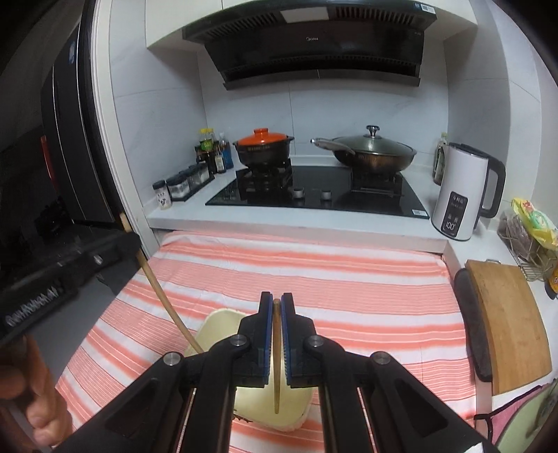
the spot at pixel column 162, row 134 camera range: 0.756 meters
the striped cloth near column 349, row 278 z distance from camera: 0.464 meters
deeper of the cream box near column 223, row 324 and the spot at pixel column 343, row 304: The spot at pixel column 343, row 304
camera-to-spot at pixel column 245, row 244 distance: 0.595 meters
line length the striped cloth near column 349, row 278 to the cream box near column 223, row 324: 0.303 meters
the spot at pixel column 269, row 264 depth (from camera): 0.535 meters
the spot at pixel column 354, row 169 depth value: 0.668 meters
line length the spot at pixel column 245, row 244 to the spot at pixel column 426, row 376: 0.539 meters
